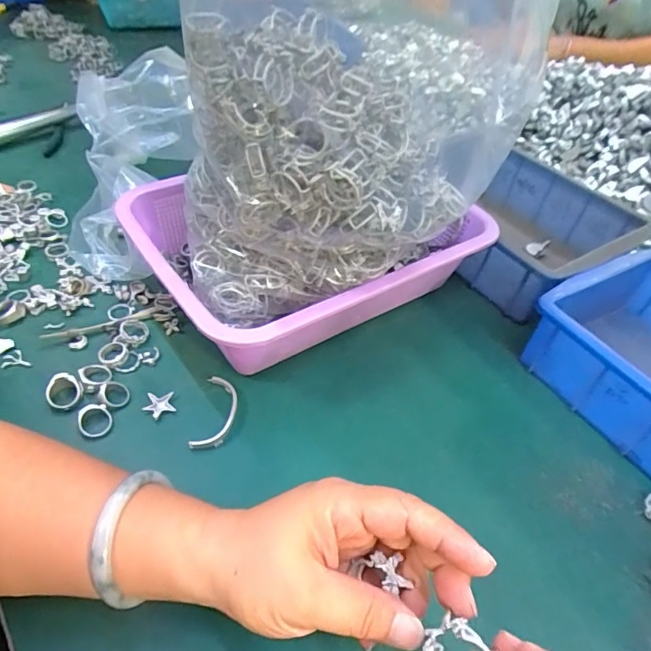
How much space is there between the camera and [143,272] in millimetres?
458

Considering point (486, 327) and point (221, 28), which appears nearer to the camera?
point (221, 28)

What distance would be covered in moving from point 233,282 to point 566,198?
415 mm

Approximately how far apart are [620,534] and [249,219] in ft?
1.089

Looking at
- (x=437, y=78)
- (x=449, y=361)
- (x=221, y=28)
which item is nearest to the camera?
(x=221, y=28)

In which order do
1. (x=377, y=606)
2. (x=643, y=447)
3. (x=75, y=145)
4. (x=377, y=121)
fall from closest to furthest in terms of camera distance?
(x=377, y=606) → (x=377, y=121) → (x=643, y=447) → (x=75, y=145)

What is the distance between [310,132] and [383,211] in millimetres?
65

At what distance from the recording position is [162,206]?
17.60 inches

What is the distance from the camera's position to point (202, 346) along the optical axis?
1.344ft

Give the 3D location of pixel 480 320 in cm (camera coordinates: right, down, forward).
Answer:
(15.1, -0.4, 47.9)

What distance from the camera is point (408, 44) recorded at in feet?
3.180

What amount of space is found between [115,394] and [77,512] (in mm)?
138

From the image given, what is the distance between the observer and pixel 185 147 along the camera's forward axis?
585mm

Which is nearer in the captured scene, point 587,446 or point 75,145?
point 587,446

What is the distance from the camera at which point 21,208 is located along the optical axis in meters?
0.511

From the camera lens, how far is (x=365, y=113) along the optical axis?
306 mm

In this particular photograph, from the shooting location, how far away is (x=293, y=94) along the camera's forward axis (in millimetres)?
283

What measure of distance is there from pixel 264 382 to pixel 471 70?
66.5 cm

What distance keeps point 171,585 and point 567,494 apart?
0.925 ft

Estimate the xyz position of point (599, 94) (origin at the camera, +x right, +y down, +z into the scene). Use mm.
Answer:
(378, -319, 695)

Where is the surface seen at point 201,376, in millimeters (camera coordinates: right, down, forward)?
(-103, 42, 390)

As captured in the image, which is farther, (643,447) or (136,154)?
(136,154)

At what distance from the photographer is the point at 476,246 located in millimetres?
432
